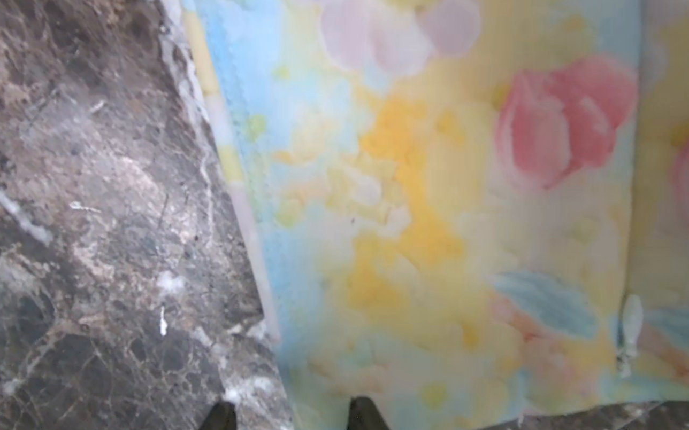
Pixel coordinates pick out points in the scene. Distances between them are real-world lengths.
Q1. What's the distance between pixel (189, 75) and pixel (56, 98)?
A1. roughly 4.1 cm

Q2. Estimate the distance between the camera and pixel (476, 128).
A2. roughly 10.3 cm

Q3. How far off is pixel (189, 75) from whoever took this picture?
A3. roughly 9.7 cm

